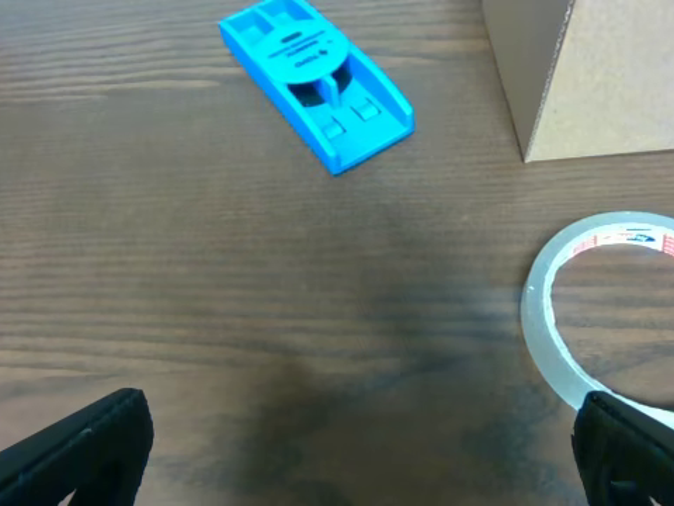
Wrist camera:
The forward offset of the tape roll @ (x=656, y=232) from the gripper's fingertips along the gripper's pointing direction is 10.6 centimetres.
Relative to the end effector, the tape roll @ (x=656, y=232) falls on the right.
